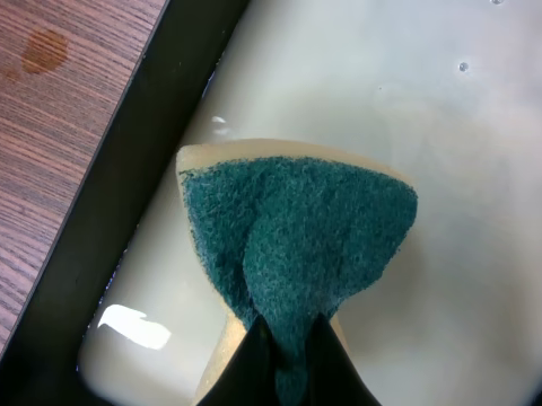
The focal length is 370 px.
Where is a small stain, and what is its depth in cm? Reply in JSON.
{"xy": [44, 47], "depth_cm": 14.3}
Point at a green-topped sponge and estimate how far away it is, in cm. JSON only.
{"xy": [293, 243], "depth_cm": 9.0}
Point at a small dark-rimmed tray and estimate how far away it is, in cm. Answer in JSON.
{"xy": [157, 147], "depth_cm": 12.9}
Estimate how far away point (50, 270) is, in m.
0.108
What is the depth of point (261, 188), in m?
0.090
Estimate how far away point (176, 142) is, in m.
0.141
